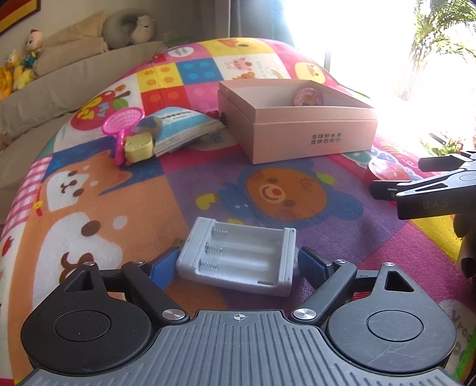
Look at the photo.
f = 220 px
[INFO] camera-to-battery holder seen at column 238, row 255 distance (cm): 13.7
[INFO] camera-to-play mat seen at column 89, row 208 distance (cm): 19.8
[INFO] camera-to-pink box seen at column 297, row 128 distance (cm): 23.7
